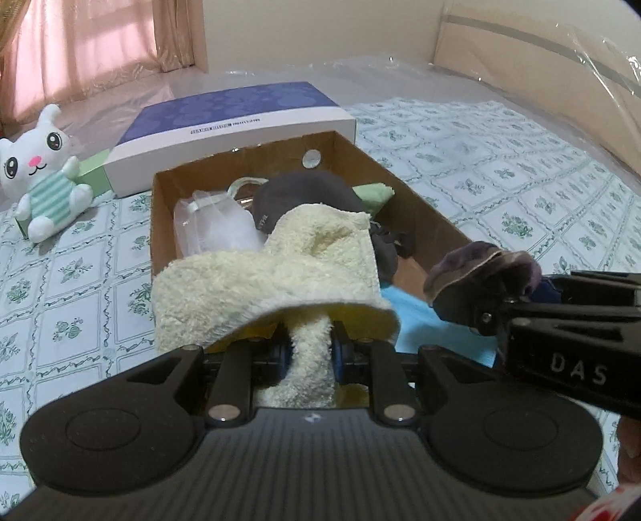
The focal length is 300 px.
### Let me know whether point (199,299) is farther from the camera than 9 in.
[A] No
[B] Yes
A

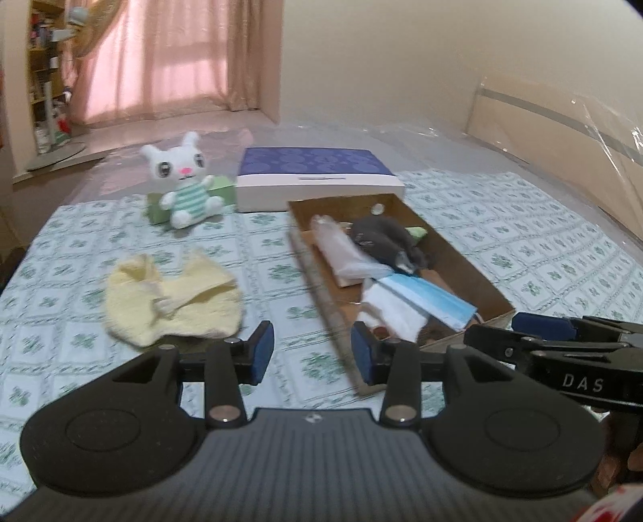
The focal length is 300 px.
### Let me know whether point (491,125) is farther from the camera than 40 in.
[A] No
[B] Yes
B

